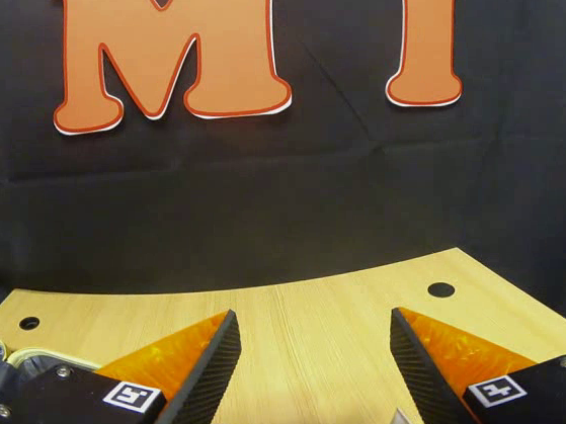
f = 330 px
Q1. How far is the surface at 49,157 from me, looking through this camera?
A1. 40.3 cm.

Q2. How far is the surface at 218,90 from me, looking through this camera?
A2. 40.1 cm.

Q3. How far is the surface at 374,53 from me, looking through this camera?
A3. 41.2 cm.

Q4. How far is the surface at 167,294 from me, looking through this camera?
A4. 60.3 cm.

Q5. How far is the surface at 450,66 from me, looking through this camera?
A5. 44.1 cm.

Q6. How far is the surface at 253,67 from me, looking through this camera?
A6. 39.3 cm.

